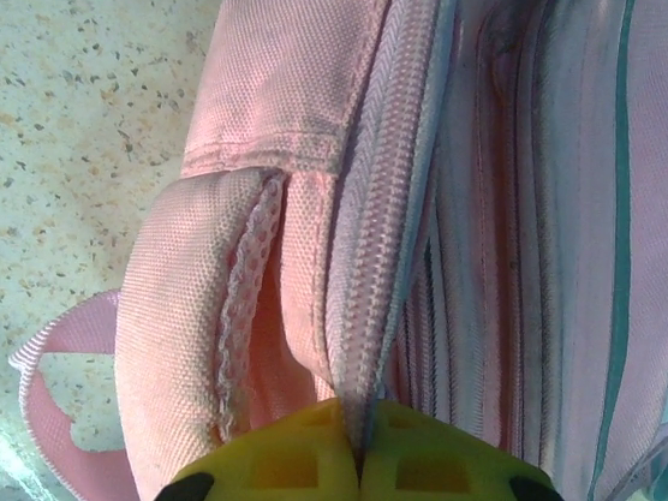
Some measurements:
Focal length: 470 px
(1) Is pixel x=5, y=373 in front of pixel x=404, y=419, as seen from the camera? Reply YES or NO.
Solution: NO.
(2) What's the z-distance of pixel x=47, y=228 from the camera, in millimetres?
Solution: 171 mm.
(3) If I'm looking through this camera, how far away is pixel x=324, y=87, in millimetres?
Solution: 89 mm.
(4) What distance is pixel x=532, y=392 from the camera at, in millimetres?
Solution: 141 mm.
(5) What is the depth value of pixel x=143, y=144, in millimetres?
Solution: 179 mm.
